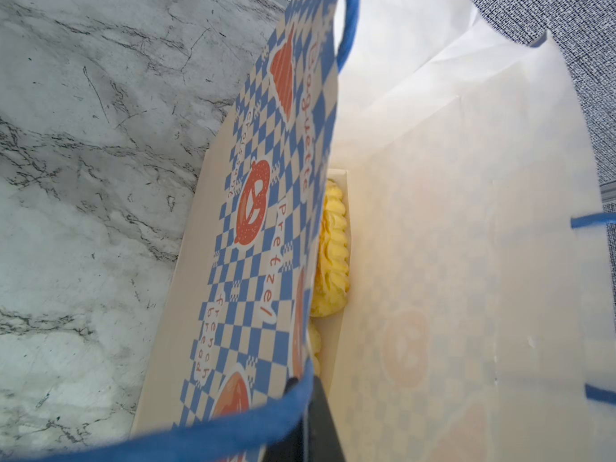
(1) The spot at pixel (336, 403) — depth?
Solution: Close to 0.278 metres.
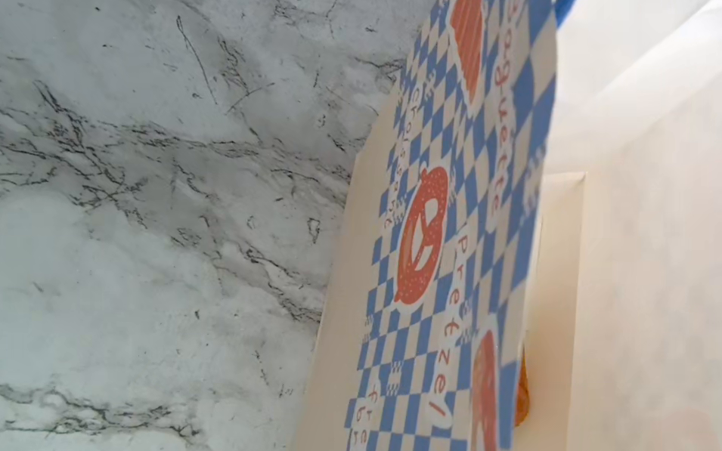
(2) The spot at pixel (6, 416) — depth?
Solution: Close to 0.294 metres.
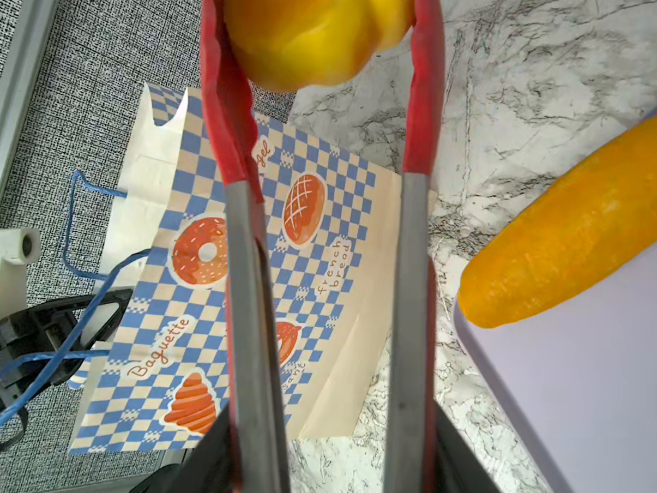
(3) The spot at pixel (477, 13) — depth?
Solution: Close to 0.397 metres.
